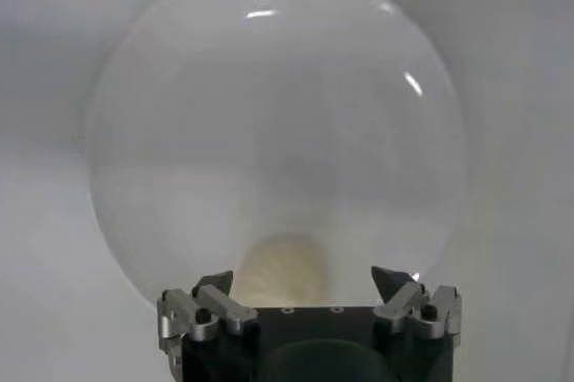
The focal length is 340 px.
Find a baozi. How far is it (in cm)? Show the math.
Pixel: (283, 273)
Endpoints: (234, 271), (328, 271)
Apparent size = 328 − 234 = 94 px
Physical size ≈ 8.5 cm
Distance from the camera = focal length × physical size / apparent size = 340 × 8.5 / 94 = 30.7 cm
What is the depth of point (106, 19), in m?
0.265
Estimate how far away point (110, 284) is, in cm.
29.1
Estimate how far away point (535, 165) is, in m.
0.336
